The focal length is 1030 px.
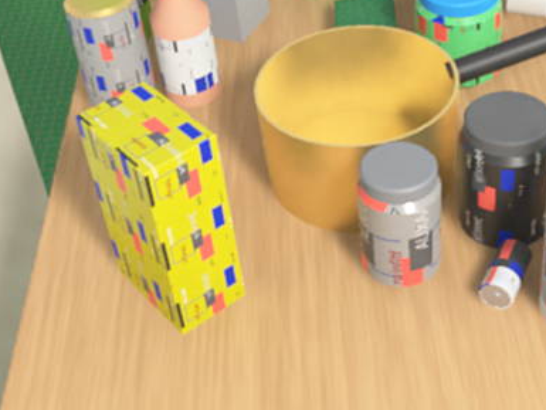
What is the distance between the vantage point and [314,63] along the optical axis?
926 mm

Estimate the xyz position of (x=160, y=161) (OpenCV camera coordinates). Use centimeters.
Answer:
(-7.5, -3.0, 69.4)

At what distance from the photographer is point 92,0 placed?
941 millimetres

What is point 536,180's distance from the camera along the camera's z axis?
77.1cm

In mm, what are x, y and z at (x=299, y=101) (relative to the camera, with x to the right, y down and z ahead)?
(25, -95, 941)

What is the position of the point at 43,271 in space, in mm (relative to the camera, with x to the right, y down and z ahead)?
(-189, 55, 863)

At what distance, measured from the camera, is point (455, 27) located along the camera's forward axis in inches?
36.65

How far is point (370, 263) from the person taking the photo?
798 millimetres

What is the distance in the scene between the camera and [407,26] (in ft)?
3.52

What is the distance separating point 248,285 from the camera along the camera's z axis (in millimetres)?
825

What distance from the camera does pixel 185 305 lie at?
77.8 cm

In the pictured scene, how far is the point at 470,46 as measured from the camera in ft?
3.10
